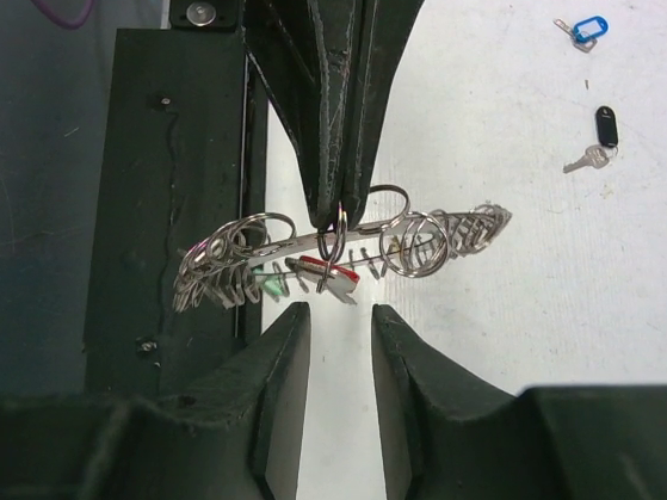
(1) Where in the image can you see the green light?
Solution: This image doesn't seem to have a green light in it.
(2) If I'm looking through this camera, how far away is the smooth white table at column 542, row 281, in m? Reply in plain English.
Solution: Its depth is about 0.447 m.
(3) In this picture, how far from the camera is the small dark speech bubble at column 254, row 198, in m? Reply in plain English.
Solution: I can't spot any small dark speech bubble.
